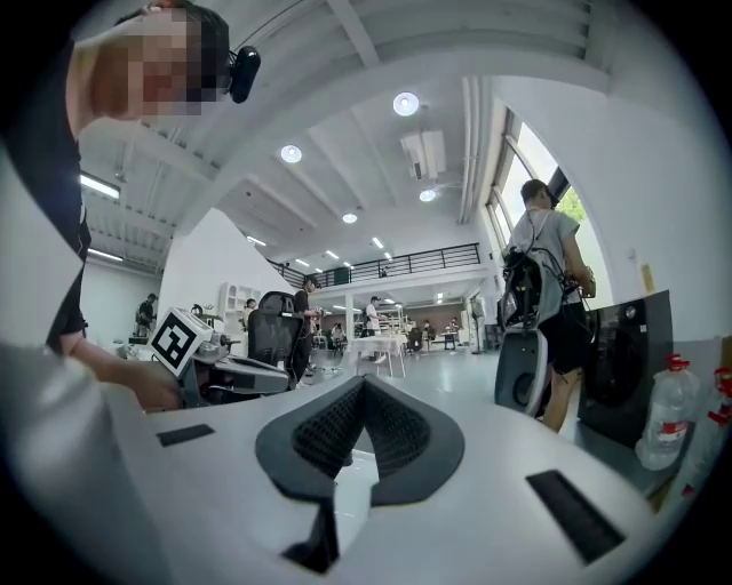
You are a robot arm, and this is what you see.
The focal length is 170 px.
**Question:** Give the depth of the surface at column 392, row 230 relative to the camera. Give it in m.
**Answer:** About 7.05m

**Question:** Give the depth of the surface at column 363, row 296 relative to the camera. Give it in m.
**Answer:** About 7.39m

**Question:** Give the depth of the surface at column 479, row 253 relative to the camera. Give it in m.
**Answer:** About 5.86m

